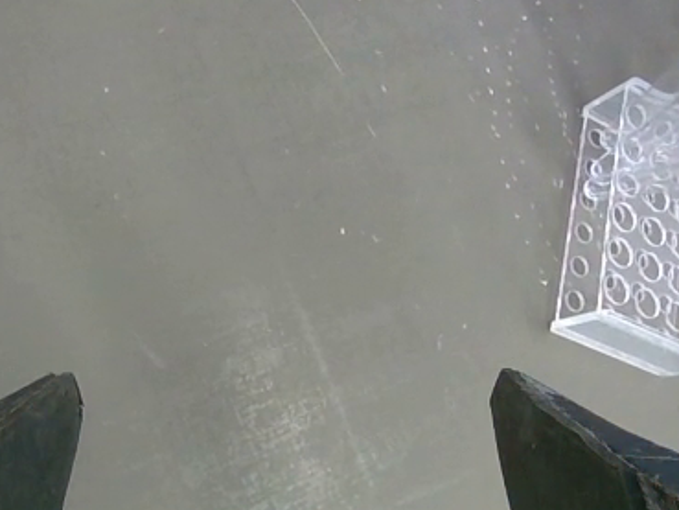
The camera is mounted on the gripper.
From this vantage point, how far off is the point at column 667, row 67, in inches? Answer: That's 17.7 in.
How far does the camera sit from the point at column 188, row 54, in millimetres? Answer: Close to 315 mm.
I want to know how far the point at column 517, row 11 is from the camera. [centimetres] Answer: 40.8 cm or so.
